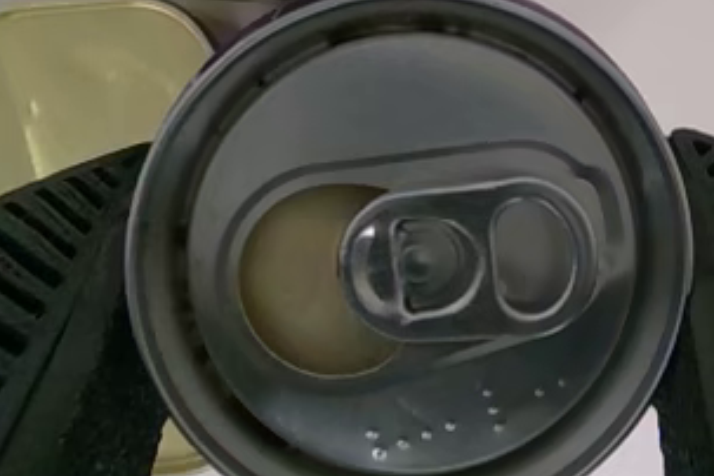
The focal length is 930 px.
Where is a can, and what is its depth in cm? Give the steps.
Position in the image: (411, 229)
Opposite edges: (157, 383), (660, 131)
Apparent size = √((660 − 157)² + (383 − 131)²) = 563 px
Real size ≈ 5.4 cm
Depth = focal length × real size / apparent size = 930 × 5.4 / 563 = 8.9 cm
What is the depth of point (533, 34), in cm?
9.1
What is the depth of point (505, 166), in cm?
9.0
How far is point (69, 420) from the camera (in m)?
0.075
